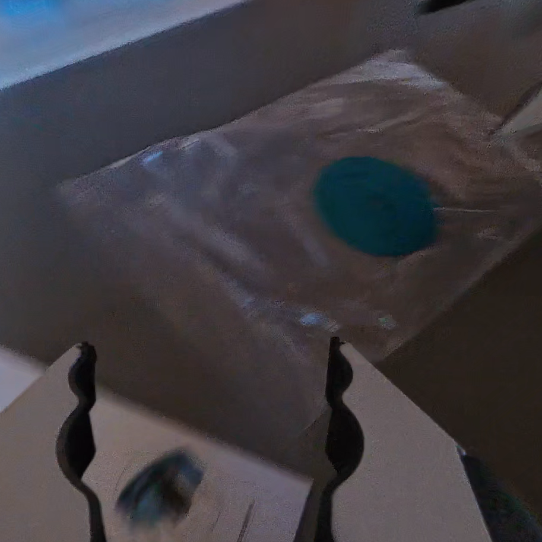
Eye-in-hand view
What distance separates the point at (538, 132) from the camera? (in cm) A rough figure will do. roughly 41 centimetres
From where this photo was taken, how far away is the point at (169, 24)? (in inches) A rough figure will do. roughly 15 inches
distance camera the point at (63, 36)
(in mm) roughly 354 millimetres
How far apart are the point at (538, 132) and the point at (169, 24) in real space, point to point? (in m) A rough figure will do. roughly 0.28 metres
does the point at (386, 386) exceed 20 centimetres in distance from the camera no
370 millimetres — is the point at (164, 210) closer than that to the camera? yes
